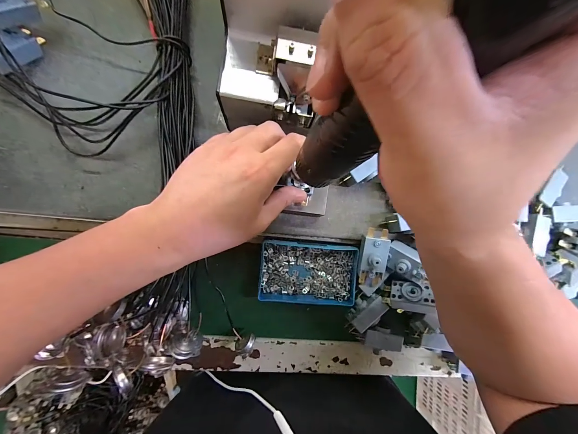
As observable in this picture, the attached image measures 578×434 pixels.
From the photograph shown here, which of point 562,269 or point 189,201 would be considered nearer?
point 189,201

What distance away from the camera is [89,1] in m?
0.29

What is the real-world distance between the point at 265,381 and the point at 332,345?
90 millimetres

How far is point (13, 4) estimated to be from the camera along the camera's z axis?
234mm

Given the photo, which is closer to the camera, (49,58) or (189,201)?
(189,201)

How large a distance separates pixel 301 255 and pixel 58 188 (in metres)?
0.27

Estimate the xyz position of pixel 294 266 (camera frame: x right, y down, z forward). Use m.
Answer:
(0.007, 0.062, 0.313)

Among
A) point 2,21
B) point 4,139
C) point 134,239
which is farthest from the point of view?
point 4,139

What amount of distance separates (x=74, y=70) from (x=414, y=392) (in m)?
1.40

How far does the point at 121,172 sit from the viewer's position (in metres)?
0.28

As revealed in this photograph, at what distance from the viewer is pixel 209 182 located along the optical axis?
0.18 m

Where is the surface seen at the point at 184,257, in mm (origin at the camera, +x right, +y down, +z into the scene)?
(-73, 28, 175)

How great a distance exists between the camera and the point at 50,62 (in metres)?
0.28

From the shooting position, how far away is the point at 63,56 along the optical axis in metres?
0.28

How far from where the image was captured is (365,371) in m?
0.32

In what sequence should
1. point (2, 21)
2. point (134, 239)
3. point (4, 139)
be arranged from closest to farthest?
point (134, 239) → point (2, 21) → point (4, 139)

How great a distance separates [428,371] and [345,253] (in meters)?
0.19

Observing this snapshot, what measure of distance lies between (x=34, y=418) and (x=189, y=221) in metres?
0.68

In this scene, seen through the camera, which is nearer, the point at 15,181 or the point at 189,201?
the point at 189,201

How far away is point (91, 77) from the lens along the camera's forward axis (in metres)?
0.28

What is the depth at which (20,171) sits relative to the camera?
26.3 cm

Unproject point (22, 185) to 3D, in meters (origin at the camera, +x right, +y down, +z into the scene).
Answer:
(-0.277, -0.033, 0.262)

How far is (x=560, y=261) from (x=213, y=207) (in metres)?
0.39
